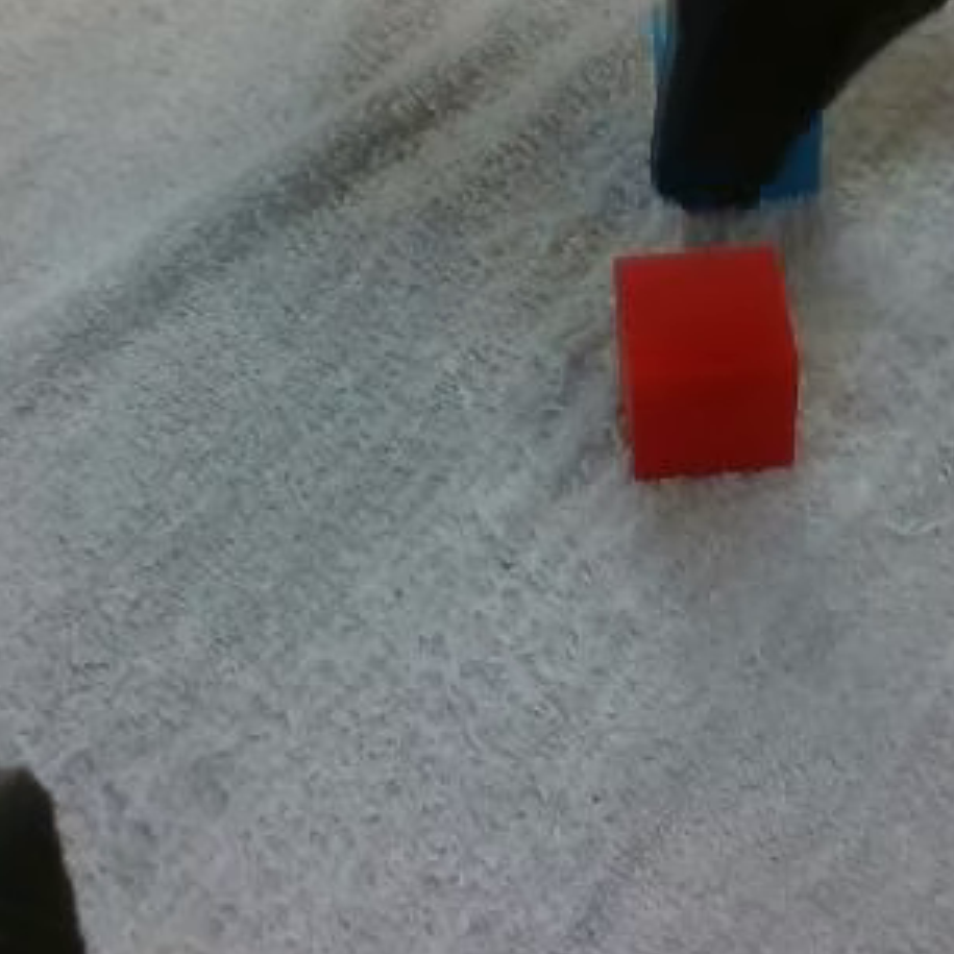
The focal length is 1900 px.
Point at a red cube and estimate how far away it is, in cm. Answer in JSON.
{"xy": [702, 320], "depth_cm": 40.6}
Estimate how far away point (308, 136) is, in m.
0.486
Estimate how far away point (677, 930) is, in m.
0.353
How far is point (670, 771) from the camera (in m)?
0.374
